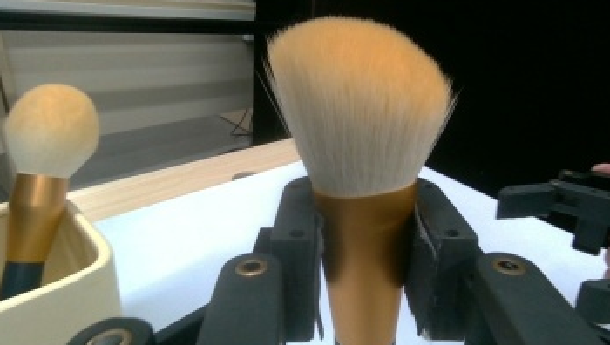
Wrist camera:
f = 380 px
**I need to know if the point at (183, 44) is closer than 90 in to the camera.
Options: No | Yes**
Yes

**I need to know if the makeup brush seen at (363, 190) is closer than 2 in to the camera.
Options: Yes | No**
No

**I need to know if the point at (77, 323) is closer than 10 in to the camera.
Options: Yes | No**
Yes

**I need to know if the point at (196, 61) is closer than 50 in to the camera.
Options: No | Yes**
No

